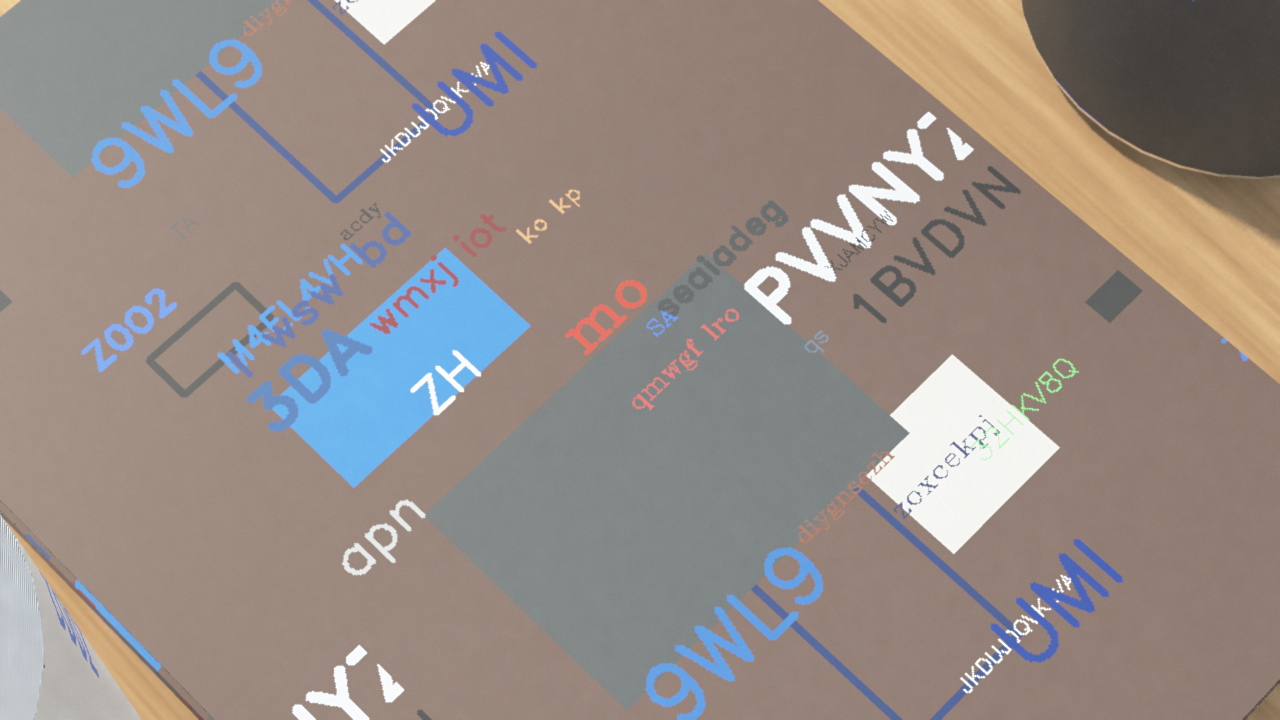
Measured from the camera, the spot at <1187, 292> is forty-four centimetres away.
The distance from the camera to the spot at <160, 305> comes out to forty-three centimetres.
Comparing the spot at <26, 605> with the spot at <248, 125>, the nearer to the camera is the spot at <26, 605>.
The camera is separated from the spot at <933, 614> by forty-one centimetres.
